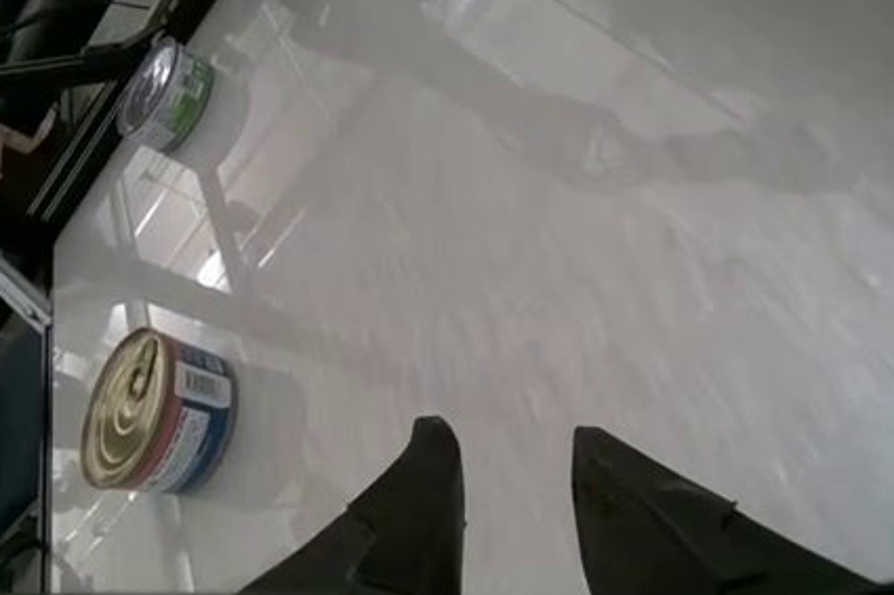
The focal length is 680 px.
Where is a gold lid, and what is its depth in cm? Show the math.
Location: (129, 394)
Edges: (104, 485), (146, 331)
Apparent span = √((146 - 104)² + (485 - 331)²) = 160 px
Actual span ≈ 8.3 cm
Depth = focal length · actual span / apparent span = 680 · 8.3 / 160 = 35.3 cm
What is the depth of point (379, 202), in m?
0.332
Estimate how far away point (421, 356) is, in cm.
27.8
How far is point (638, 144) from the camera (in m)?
0.240
